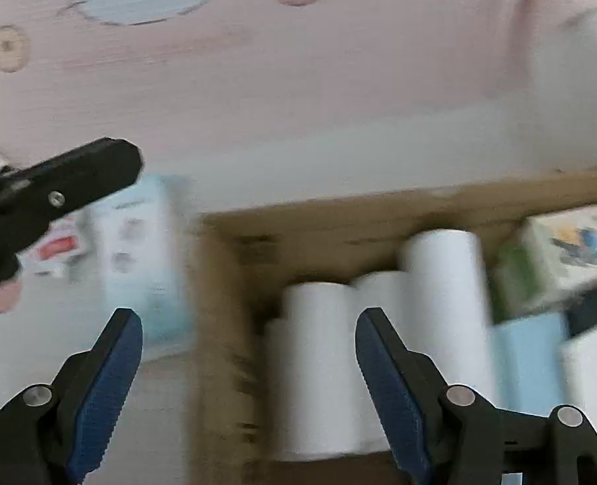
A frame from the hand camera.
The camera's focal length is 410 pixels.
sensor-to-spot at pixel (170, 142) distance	478 millimetres
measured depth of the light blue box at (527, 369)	213 millimetres
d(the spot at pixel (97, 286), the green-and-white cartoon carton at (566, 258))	410 millimetres
